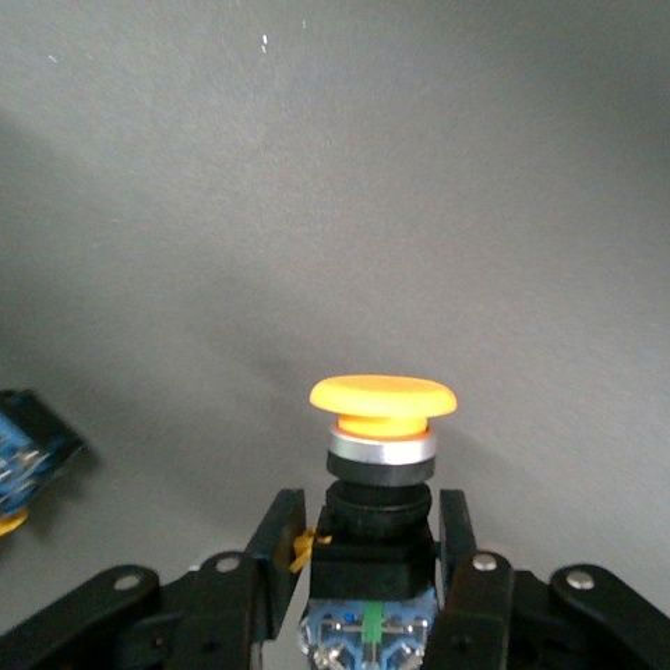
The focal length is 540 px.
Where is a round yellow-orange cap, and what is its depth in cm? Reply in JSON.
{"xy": [380, 405], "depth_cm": 13.5}
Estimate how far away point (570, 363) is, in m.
0.22
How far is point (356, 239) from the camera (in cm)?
21.7
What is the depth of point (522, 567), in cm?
22.0
